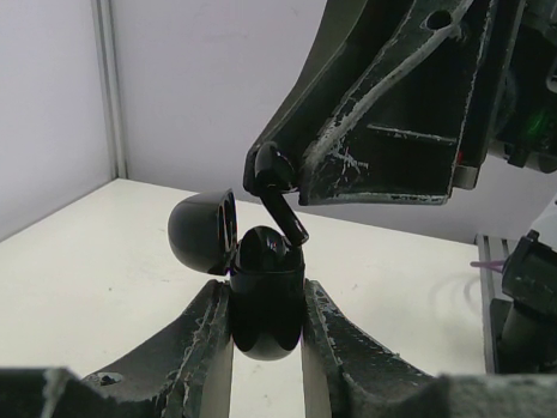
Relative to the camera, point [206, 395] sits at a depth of 3 inches.
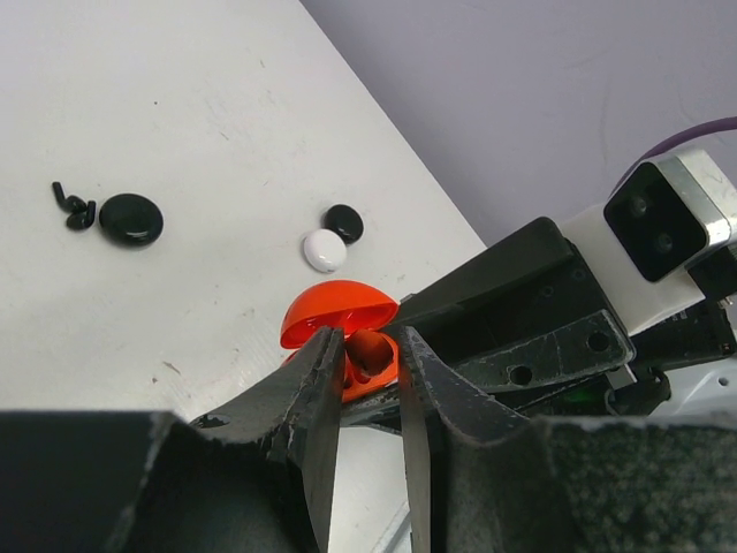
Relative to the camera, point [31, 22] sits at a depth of 17 inches.
